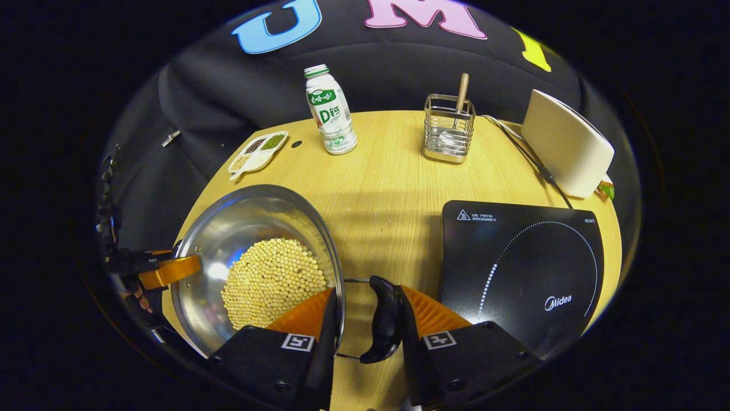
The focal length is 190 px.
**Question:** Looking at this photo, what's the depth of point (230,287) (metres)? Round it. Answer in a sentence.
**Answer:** From the viewpoint of this photo, point (230,287) is 0.19 meters away.

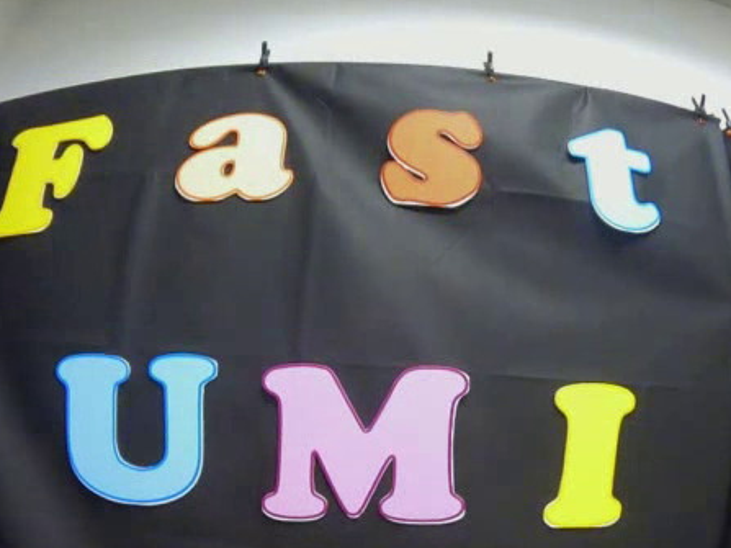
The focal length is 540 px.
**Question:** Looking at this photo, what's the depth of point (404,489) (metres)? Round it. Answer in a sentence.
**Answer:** From the viewpoint of this photo, point (404,489) is 0.87 meters away.

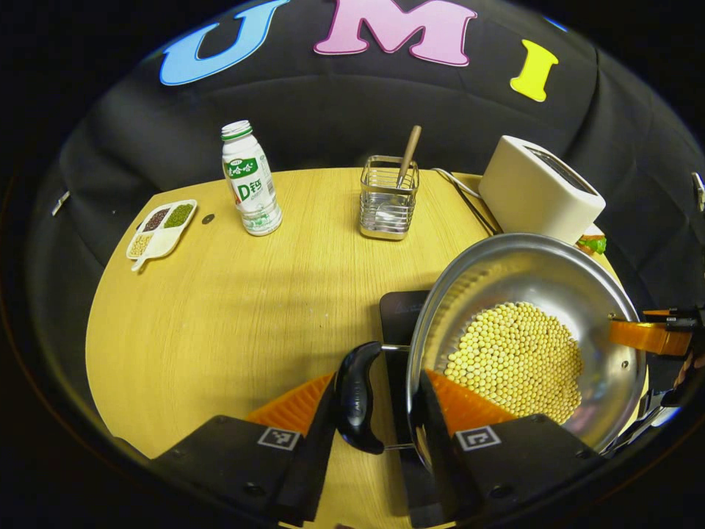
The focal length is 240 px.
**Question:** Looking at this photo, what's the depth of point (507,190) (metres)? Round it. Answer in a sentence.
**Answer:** From the viewpoint of this photo, point (507,190) is 0.32 meters away.

